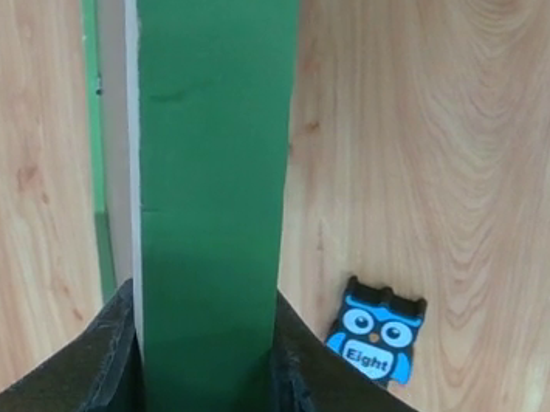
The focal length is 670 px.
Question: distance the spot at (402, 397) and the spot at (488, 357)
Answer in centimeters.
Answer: 6.3

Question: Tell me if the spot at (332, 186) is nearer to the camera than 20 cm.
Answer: no

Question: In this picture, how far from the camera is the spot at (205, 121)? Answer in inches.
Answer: 3.4

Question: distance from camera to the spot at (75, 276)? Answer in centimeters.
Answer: 48.4

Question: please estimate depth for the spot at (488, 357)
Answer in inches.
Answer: 16.2

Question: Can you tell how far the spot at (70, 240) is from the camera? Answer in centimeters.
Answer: 47.2

